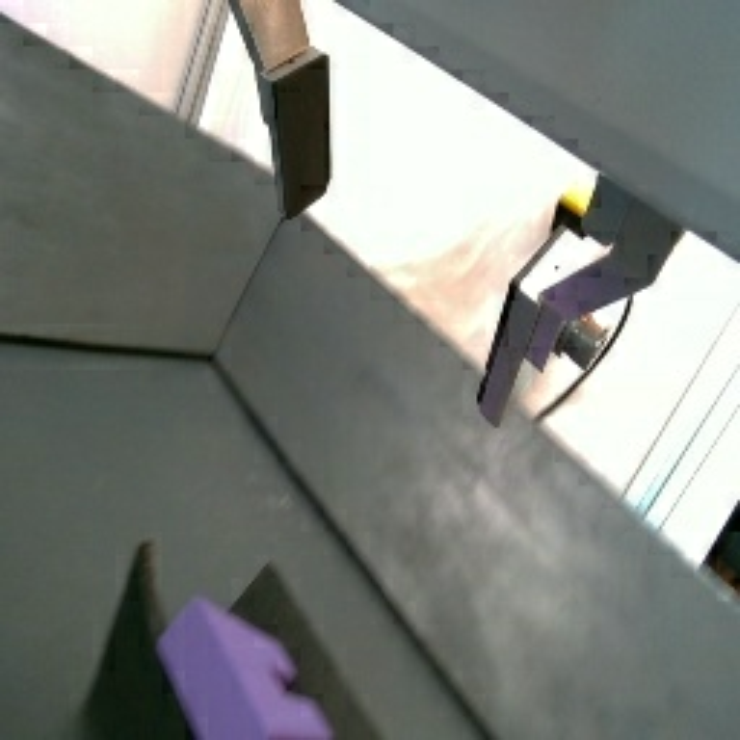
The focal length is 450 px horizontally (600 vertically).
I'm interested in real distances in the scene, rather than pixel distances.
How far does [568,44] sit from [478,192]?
1.809 feet

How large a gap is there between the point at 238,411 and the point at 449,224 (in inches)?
12.83

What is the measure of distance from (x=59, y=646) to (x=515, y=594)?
321 mm

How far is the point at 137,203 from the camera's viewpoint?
457 millimetres

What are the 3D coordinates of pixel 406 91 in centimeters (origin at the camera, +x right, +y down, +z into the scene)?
(6.6, -31.2, 66.4)

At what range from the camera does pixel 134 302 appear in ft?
1.467

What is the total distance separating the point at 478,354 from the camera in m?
0.561

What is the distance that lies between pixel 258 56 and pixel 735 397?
475 mm

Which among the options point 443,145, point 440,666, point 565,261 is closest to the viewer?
point 565,261

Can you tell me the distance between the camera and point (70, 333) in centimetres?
39.7

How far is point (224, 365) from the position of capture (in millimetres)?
515

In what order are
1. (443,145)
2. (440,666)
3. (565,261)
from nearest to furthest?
(565,261)
(440,666)
(443,145)

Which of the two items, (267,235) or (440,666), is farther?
(267,235)

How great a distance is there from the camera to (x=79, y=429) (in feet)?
1.115

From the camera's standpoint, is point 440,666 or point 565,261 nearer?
point 565,261

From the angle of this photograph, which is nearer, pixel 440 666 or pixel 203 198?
pixel 440 666

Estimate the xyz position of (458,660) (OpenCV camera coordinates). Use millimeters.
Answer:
(77, 170, 355)

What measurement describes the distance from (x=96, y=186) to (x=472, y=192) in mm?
430

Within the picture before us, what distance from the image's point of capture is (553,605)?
370 mm

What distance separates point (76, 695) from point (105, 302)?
286mm

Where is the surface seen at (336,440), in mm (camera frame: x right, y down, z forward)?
(-25, 51, 456)

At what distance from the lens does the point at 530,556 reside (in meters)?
0.391

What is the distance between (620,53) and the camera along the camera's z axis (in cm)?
6.0
